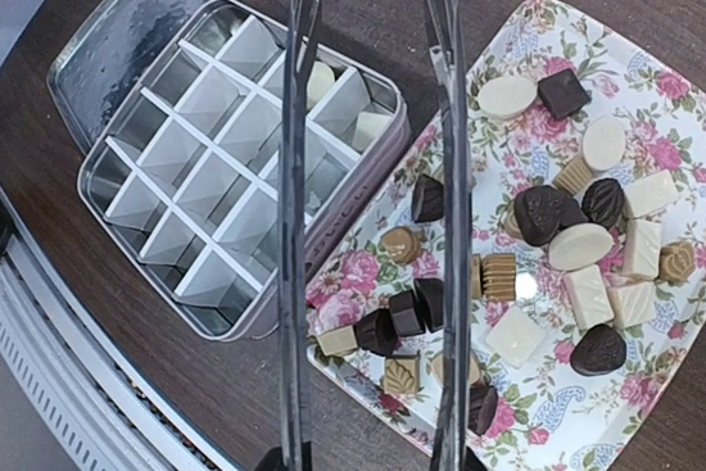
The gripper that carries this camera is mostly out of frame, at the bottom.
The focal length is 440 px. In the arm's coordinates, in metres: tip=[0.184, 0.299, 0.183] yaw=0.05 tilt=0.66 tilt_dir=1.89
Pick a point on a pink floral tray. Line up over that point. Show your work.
Pink floral tray: at (564, 425)
Going straight down, the gripper lands at: (426, 382)
Error right in the image ≈ 0.084 m
Error up in the image ≈ -0.032 m
Image right, in the arm's axes = (cos(yaw), sin(yaw)) = (cos(0.05), sin(0.05)) = (0.999, 0.050)
Image up, in the arm's axes = (-sin(yaw), cos(yaw)) = (-0.050, 0.999)
Move = error right × image right + error up × image up = 0.084 × (0.999, 0.050) + (-0.032) × (-0.050, 0.999) = (0.086, -0.028) m
New position = tip + move = (0.184, 0.299) + (0.086, -0.028) = (0.270, 0.271) m
Length of the move = √(0.086² + (-0.028)²) = 0.090 m
Lined up before moving (within 0.02 m)? 0.090 ≥ 0.02, so no
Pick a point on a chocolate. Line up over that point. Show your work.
Chocolate: at (601, 352)
Going straight down, the gripper lands at: (426, 382)
Error right in the image ≈ 0.104 m
Error up in the image ≈ 0.012 m
Image right, in the arm's axes = (cos(yaw), sin(yaw)) = (cos(0.05), sin(0.05)) = (0.999, 0.050)
Image up, in the arm's axes = (-sin(yaw), cos(yaw)) = (-0.050, 0.999)
Move = error right × image right + error up × image up = 0.104 × (0.999, 0.050) + 0.012 × (-0.050, 0.999) = (0.103, 0.017) m
New position = tip + move = (0.184, 0.299) + (0.103, 0.017) = (0.287, 0.316) m
Length of the move = √(0.103² + 0.017²) = 0.104 m
Lined up before moving (within 0.02 m)? 0.104 ≥ 0.02, so no
